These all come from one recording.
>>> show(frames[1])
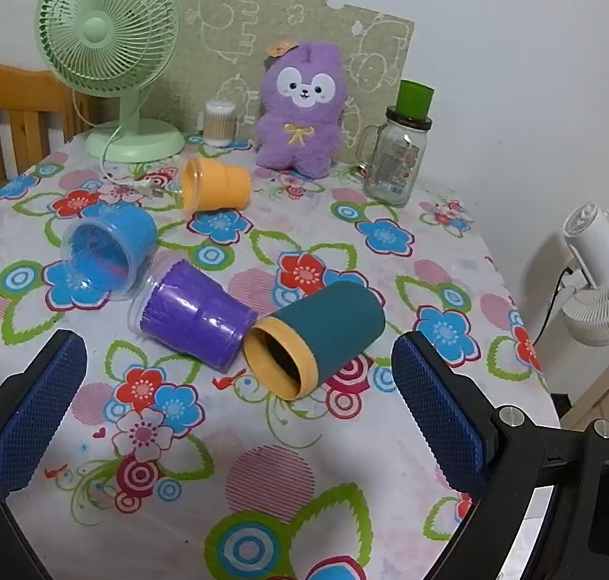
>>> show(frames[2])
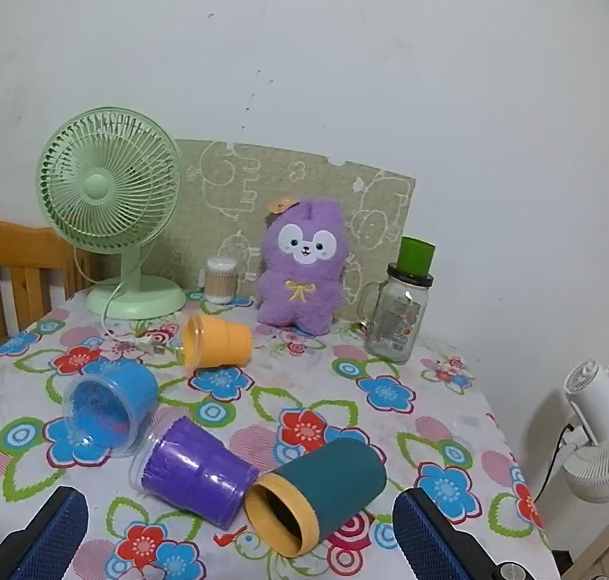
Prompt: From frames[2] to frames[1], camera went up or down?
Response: down

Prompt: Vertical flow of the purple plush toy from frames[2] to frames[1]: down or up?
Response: up

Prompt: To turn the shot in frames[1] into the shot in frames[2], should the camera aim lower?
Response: no

